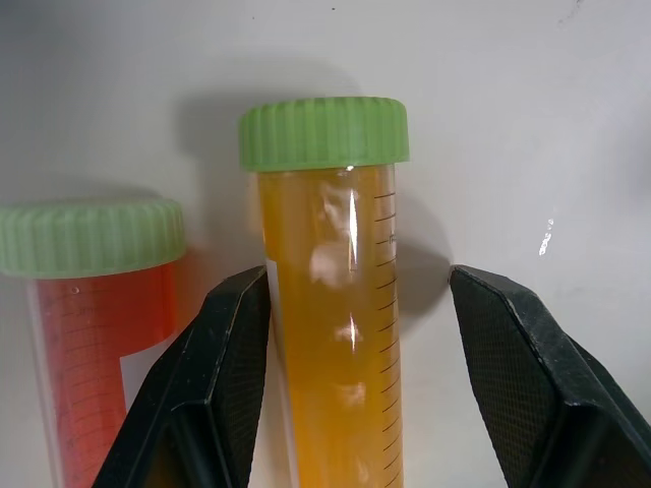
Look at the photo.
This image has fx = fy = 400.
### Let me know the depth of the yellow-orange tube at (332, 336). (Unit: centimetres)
8.5 cm

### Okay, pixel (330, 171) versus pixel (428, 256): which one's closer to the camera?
pixel (330, 171)

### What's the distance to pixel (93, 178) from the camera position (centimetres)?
10.0 cm

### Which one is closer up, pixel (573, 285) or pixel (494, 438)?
pixel (494, 438)

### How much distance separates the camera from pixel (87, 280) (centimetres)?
8.4 cm

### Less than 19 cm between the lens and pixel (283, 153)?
yes

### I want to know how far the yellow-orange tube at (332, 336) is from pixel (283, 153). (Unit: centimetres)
3.9 cm

